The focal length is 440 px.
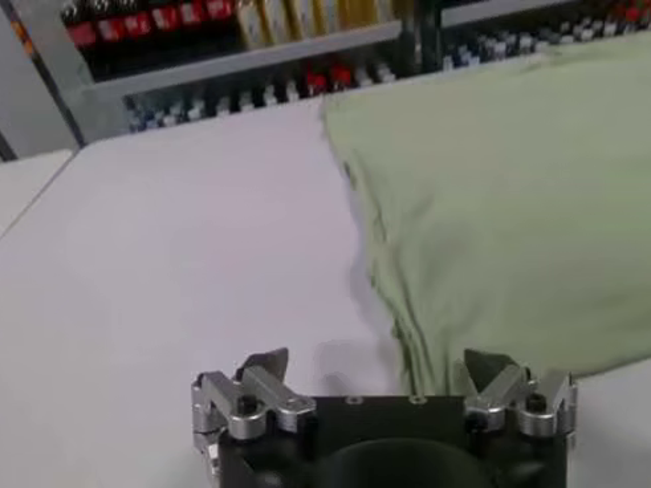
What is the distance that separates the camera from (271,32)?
1200 millimetres

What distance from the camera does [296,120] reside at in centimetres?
56.1

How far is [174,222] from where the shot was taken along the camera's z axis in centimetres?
41.7

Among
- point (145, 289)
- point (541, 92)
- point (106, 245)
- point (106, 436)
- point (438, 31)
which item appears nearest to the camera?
point (106, 436)

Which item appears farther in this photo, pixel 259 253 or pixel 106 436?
pixel 259 253

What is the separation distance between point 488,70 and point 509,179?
0.270 meters

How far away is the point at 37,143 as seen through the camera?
1.920 m

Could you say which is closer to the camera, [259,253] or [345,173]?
[259,253]

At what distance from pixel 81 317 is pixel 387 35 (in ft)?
3.742

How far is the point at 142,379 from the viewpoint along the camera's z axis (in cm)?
27.5

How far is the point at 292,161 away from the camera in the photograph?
0.473 m

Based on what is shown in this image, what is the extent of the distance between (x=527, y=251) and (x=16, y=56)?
204.8 cm

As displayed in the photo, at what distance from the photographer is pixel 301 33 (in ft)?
3.975

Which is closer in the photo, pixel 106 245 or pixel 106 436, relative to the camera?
pixel 106 436

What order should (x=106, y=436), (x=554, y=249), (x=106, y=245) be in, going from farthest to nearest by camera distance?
(x=106, y=245)
(x=554, y=249)
(x=106, y=436)

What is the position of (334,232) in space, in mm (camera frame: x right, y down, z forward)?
(8, -9, 359)

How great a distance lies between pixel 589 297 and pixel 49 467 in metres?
0.321

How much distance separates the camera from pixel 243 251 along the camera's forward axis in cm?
36.2

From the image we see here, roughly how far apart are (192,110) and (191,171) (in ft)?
2.995

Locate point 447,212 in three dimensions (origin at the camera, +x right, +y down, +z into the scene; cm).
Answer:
(9.9, -2.5, 35.0)

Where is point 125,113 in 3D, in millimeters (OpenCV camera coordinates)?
(-658, -429, 1479)

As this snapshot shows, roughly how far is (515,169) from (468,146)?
0.205ft

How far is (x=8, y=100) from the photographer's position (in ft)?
5.914
